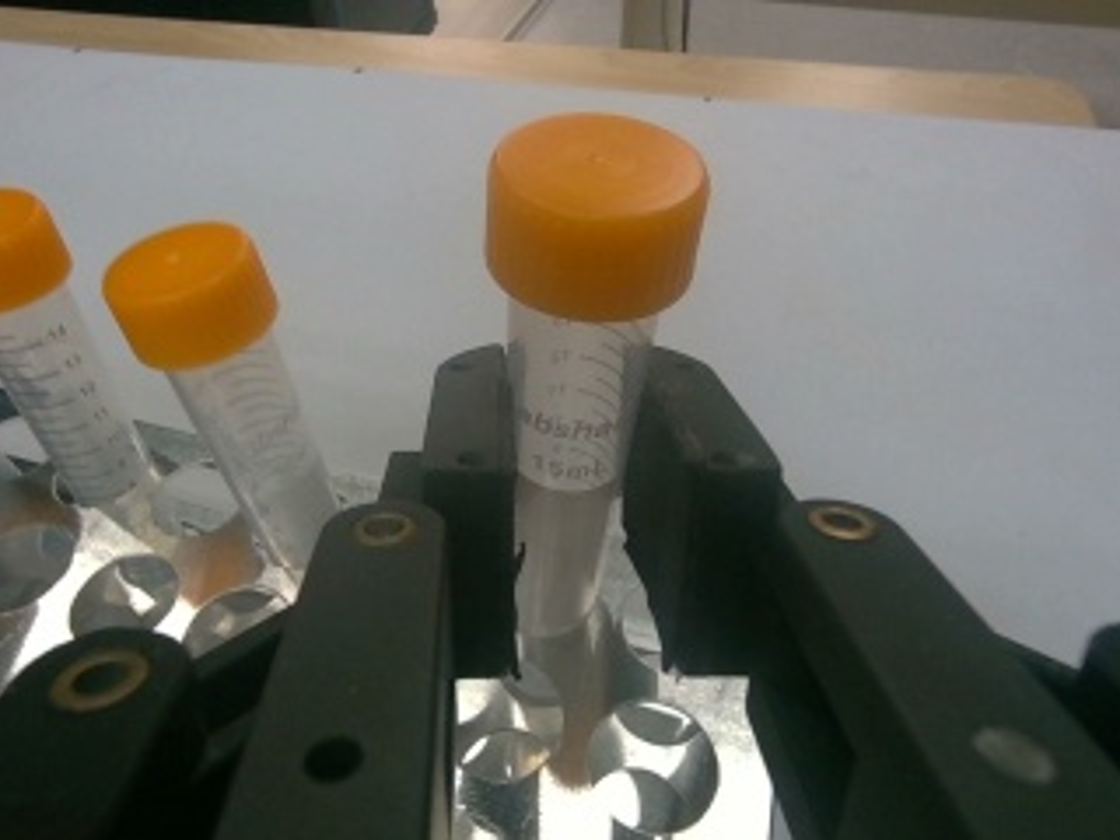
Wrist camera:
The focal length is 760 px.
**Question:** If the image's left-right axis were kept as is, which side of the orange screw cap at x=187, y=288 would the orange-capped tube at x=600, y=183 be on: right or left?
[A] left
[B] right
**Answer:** B

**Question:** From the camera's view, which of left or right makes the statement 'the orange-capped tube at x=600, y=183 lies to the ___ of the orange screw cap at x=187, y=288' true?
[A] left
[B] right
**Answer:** B

